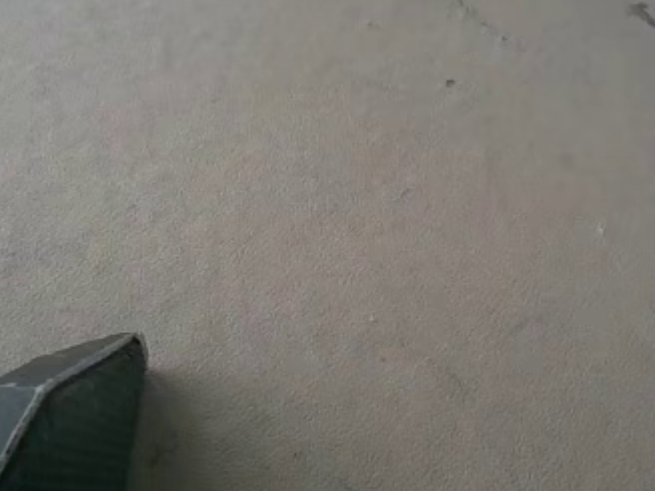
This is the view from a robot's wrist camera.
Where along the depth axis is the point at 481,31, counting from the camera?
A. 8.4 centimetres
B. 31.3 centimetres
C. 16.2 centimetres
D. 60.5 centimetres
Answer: C
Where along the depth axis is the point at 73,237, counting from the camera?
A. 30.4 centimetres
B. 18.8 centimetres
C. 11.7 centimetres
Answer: C
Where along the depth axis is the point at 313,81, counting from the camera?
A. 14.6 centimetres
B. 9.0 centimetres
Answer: A
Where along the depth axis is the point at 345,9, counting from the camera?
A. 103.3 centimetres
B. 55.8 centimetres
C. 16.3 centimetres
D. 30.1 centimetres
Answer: C
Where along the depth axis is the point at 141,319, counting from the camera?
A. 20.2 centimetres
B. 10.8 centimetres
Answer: B
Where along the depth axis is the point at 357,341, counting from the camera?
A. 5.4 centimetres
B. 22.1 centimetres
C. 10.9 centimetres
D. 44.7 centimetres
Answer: C
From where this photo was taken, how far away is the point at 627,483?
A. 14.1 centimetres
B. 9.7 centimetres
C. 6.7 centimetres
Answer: B
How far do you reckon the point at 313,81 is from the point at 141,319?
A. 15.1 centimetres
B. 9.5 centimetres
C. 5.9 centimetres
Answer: C
